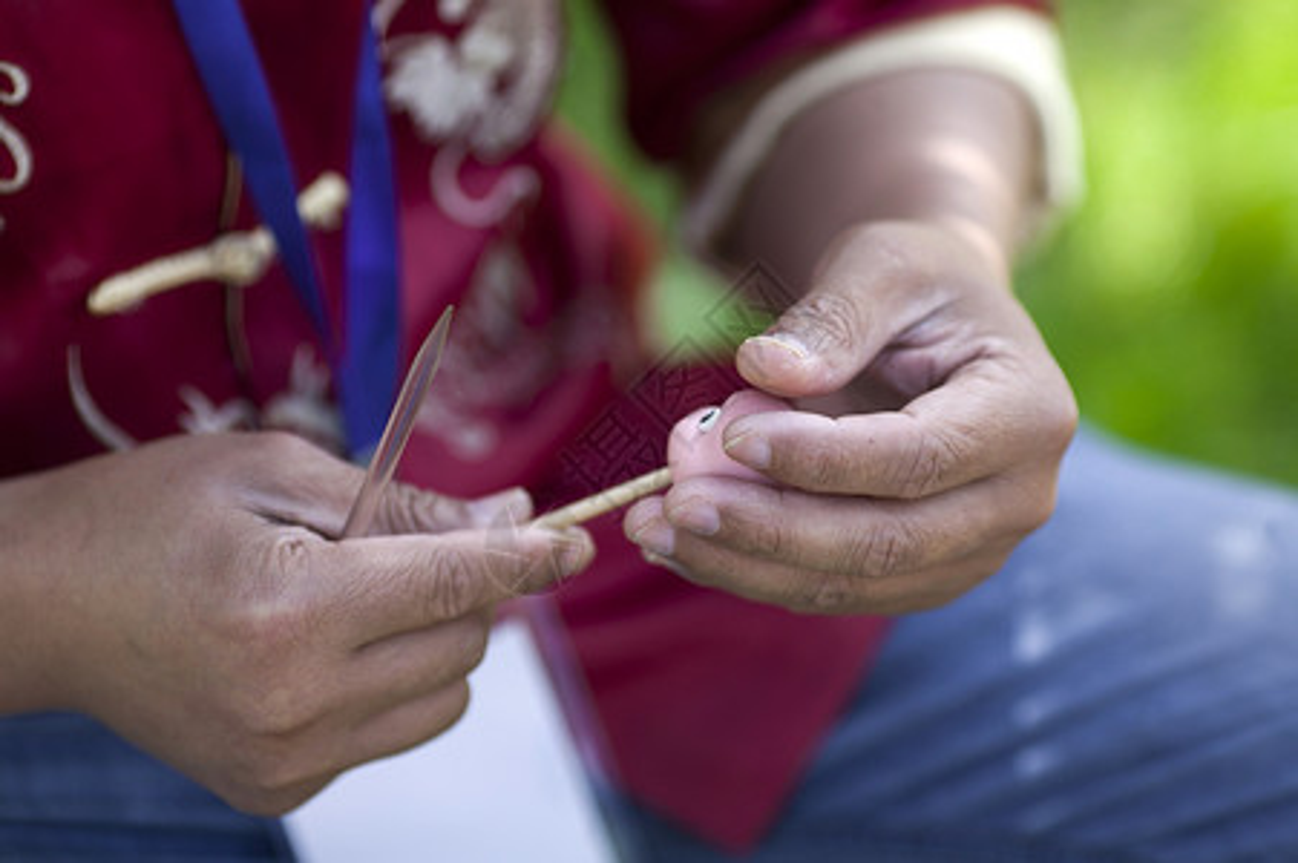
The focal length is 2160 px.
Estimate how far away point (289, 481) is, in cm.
51.0
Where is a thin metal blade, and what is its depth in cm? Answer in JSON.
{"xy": [398, 427], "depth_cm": 49.0}
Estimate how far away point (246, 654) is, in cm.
49.5
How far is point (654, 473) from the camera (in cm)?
49.1
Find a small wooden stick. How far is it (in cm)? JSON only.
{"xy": [605, 499], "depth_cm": 49.4}
